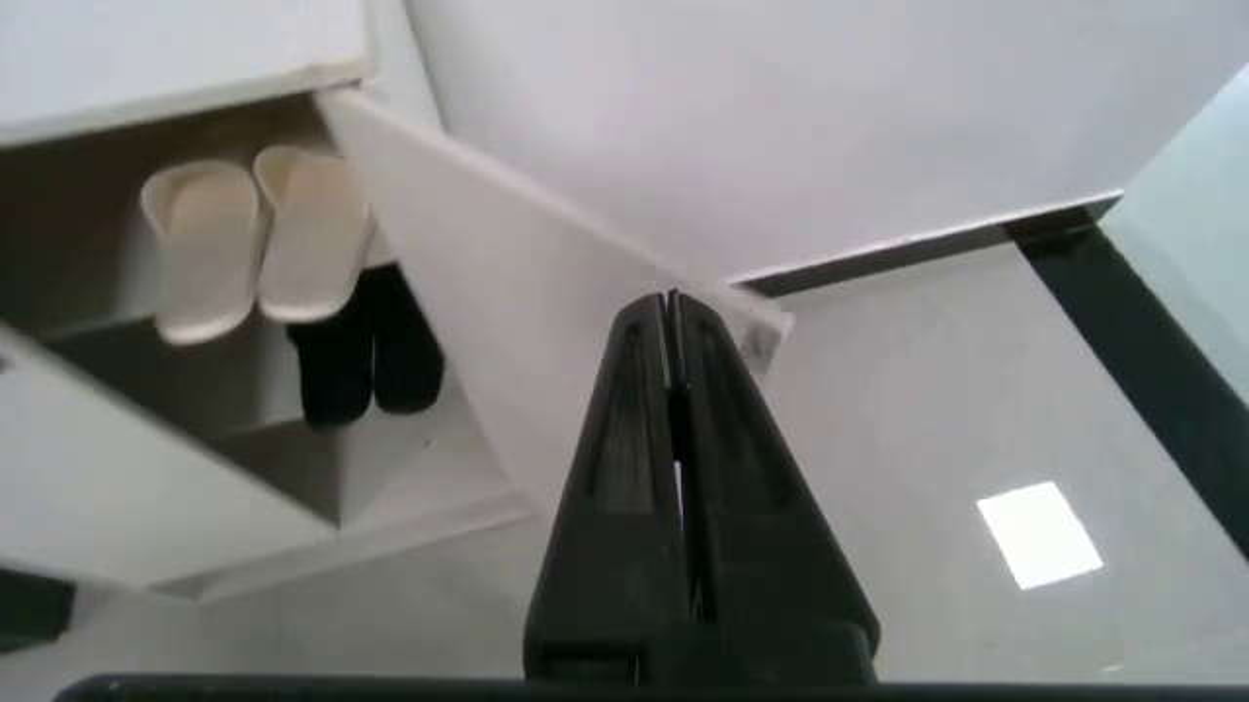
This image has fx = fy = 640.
depth of the white slipper near x=201, y=203
I need it in centimetres.
55.5

Ignore everything else; how wide is the white slipper near x=201, y=203? I need it in centimetres.
8.3

